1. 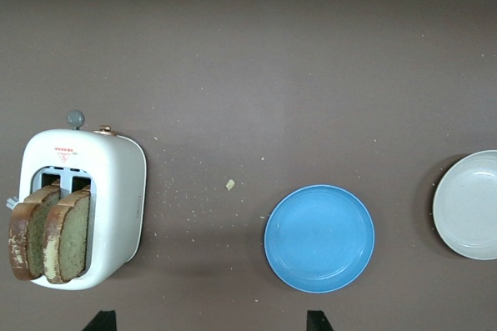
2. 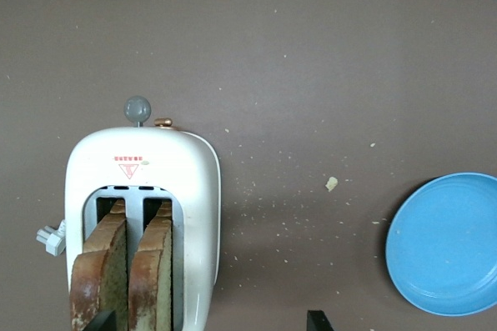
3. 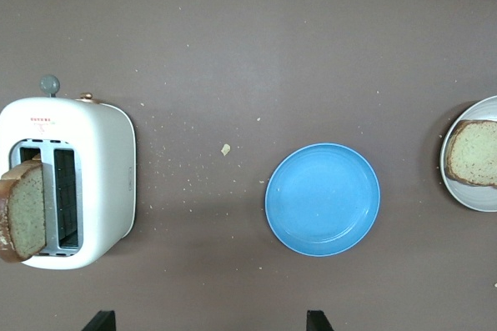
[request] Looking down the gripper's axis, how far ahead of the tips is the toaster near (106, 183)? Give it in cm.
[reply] 26.5 cm.
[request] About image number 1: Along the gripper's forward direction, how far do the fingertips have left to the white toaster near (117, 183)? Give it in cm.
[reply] 29.0 cm.
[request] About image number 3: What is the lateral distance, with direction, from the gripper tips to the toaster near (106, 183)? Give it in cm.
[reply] Left: 15.6 cm.
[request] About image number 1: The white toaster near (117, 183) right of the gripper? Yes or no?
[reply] No.
